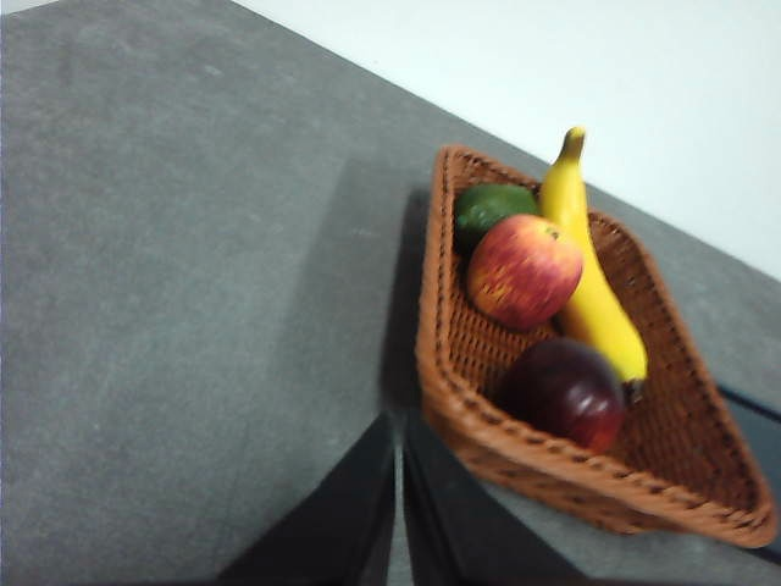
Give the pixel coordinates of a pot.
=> no pot in view
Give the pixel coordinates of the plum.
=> (569, 394)
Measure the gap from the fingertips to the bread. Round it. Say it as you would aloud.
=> no bread visible
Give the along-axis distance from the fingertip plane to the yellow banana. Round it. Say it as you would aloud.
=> twenty-eight centimetres
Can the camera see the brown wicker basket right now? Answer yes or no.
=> yes
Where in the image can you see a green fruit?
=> (494, 206)
